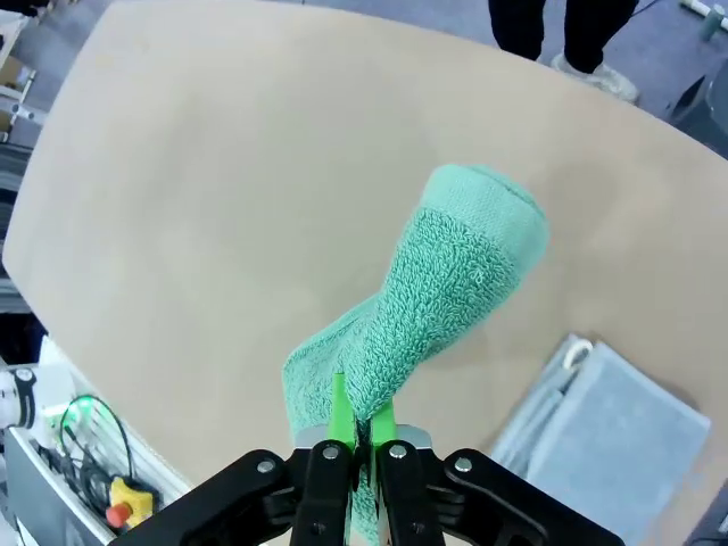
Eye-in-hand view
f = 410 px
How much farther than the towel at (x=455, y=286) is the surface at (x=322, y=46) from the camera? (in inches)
11.5 in

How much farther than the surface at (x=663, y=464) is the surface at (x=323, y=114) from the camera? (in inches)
5.7 in

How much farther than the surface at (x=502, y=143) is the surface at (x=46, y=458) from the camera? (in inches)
13.6 in

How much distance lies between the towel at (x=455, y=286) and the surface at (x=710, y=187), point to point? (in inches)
13.9 in

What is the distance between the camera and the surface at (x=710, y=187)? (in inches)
11.2 in

